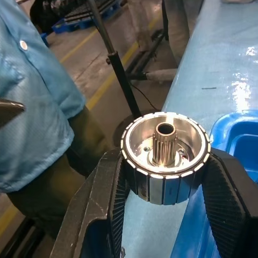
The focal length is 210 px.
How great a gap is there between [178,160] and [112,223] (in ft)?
0.137

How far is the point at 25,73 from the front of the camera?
44.5 cm

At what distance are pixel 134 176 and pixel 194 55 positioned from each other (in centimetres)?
36.1

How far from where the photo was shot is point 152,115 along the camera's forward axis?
0.099 meters

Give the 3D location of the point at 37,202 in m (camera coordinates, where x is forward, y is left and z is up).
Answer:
(0.587, 0.249, -0.200)

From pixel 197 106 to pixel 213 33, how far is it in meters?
0.225

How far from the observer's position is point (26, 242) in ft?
3.218

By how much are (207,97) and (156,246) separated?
207 mm

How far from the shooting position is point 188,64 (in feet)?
1.225

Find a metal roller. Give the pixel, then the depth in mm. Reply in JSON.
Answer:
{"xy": [165, 156], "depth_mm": 88}

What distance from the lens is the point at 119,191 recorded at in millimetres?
72

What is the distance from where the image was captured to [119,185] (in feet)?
0.248

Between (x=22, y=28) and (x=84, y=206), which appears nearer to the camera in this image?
(x=84, y=206)

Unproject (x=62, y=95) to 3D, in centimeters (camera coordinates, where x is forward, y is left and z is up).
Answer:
(59.9, 18.5, 9.5)

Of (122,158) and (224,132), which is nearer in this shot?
(122,158)

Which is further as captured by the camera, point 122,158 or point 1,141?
point 1,141

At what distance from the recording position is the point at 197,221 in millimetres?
112

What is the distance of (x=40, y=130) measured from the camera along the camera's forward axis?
0.487 m
